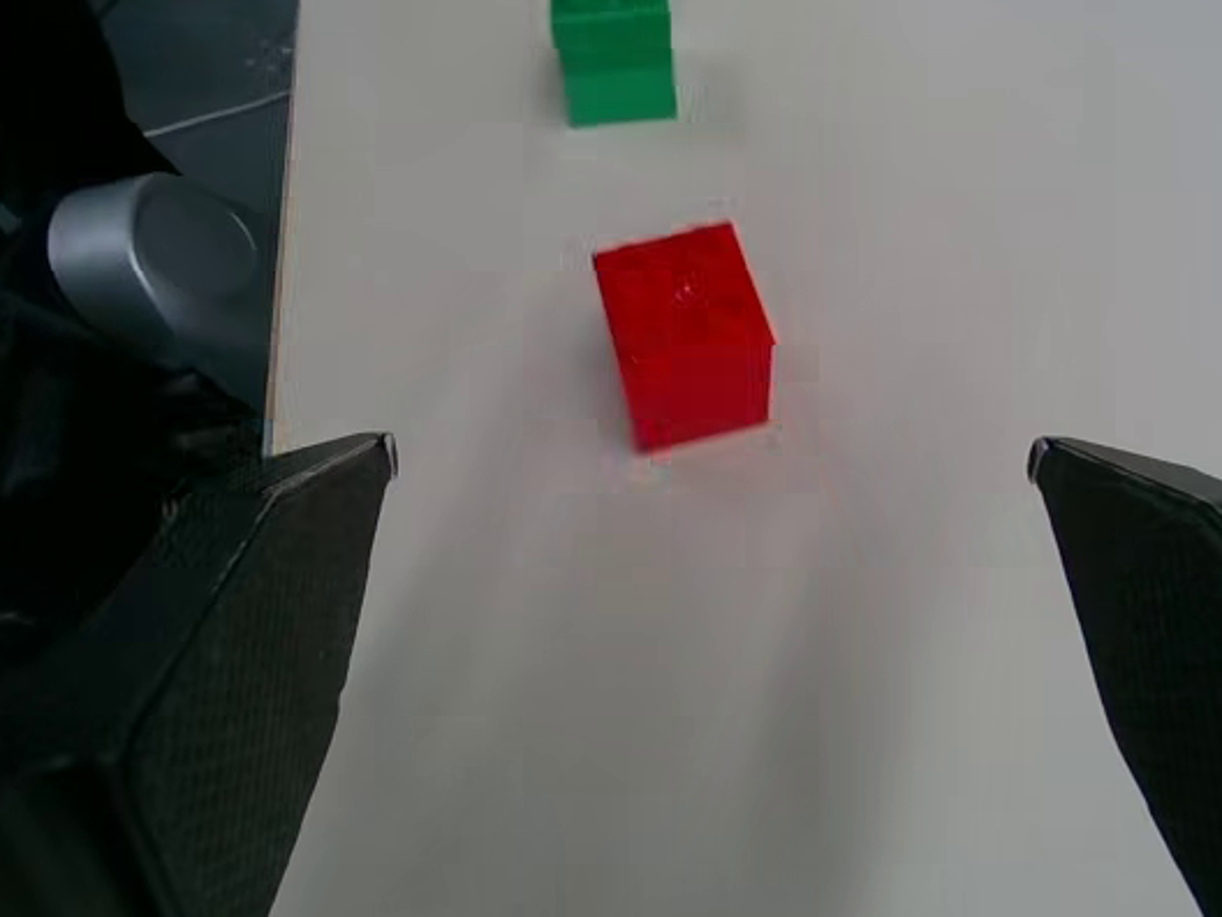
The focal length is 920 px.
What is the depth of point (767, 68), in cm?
26.5
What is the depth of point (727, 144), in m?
0.251
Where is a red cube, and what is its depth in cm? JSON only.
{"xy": [688, 325], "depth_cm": 16.8}
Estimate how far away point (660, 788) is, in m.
0.166
